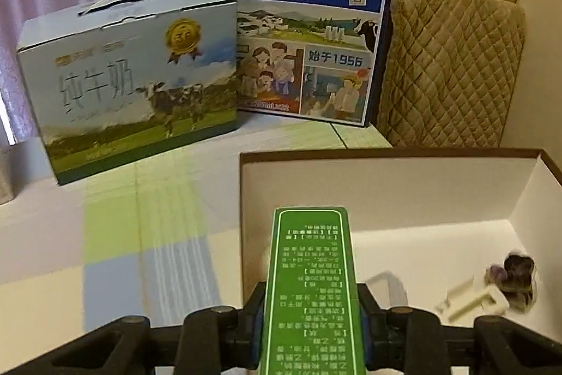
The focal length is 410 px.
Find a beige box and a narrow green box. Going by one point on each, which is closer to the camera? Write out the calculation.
Beige box: at (432, 216), depth ≈ 46.8 cm
Narrow green box: at (311, 341), depth ≈ 10.9 cm
Comparison: 10.9 < 46.8
Answer: narrow green box
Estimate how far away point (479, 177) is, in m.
0.43
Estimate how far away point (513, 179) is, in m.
0.45
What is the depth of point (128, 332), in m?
0.09
